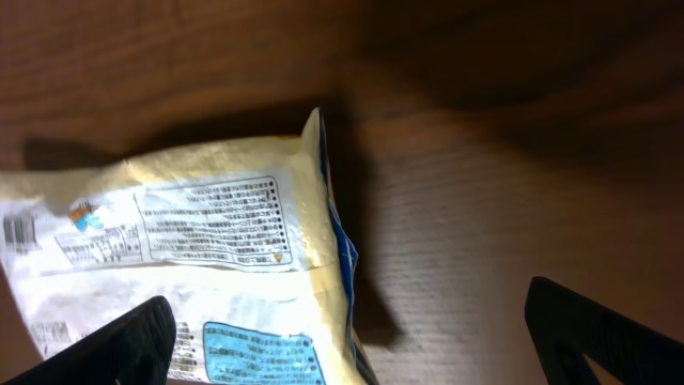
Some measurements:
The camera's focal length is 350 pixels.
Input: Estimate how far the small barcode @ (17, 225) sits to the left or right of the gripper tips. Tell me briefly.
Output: 6.6in to the left or so.
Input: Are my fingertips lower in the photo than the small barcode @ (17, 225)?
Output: Yes.
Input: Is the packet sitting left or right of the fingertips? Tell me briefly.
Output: Left.
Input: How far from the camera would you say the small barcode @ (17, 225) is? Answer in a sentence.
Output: The small barcode @ (17, 225) sits about 7.1in away.
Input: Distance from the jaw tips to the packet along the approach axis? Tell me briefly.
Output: 2.3in forward.
